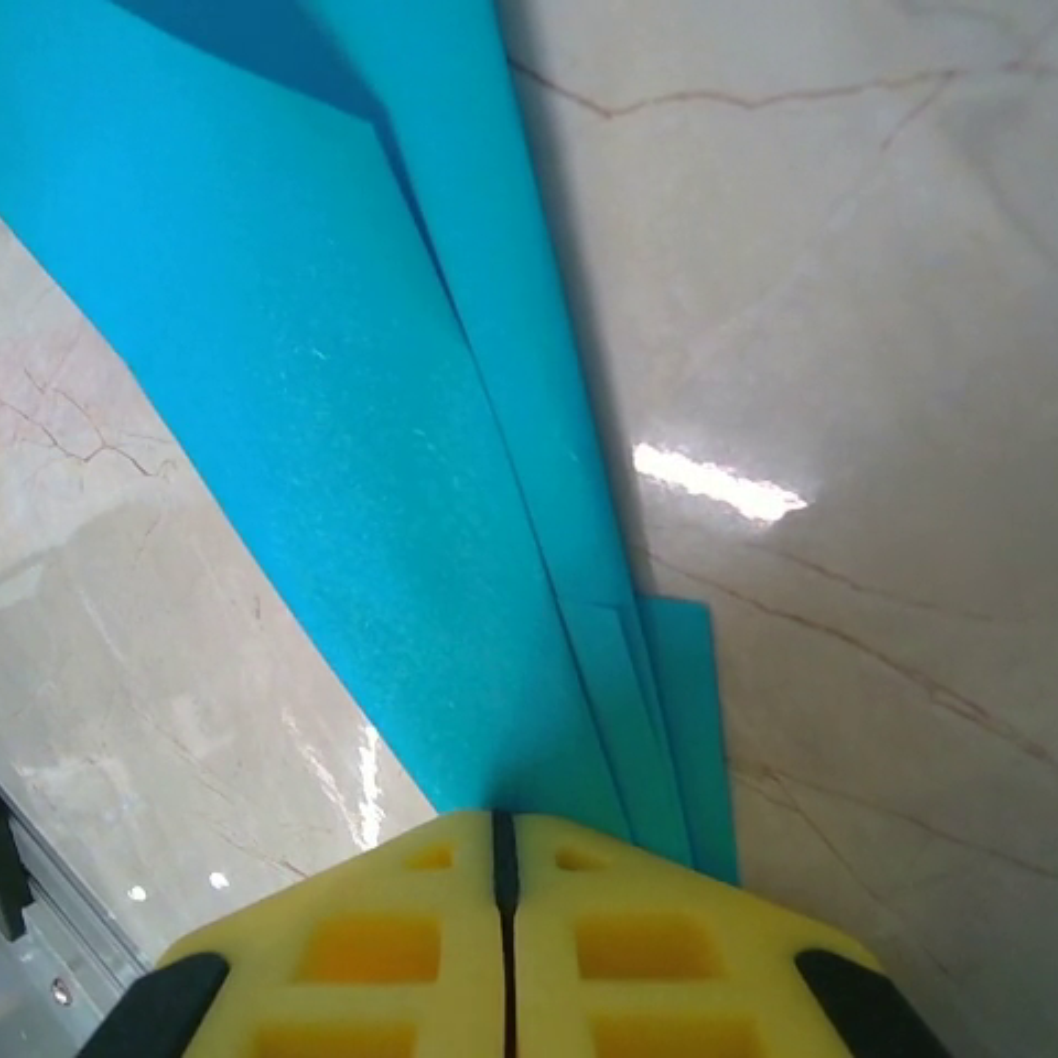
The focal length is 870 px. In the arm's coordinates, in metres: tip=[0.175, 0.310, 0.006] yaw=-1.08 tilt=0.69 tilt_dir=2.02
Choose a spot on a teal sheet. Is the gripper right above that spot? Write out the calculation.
Teal sheet: at (278, 197)
Spot straight below the gripper: (520, 849)
Offset right in the picture: about -0.021 m
Offset up in the picture: about 0.065 m
Picture right, in the arm's axes = (cos(yaw), sin(yaw)) = (cos(-1.08), sin(-1.08)) = (0.471, -0.882)
Picture up, in the arm's axes = (-sin(yaw), cos(yaw)) = (0.882, 0.471)
Move = offset right * picture right + offset up * picture up = -0.021 * (0.471, -0.882) + 0.065 * (0.882, 0.471) = (0.047, 0.049) m
Target = tip + move = (0.175, 0.310) + (0.047, 0.049) = (0.222, 0.359) m
Length of the move = sqrt(0.047^2 + 0.049^2) = 0.068 m
Lined up (within 0.02 m)? 0.068 >= 0.02, so no
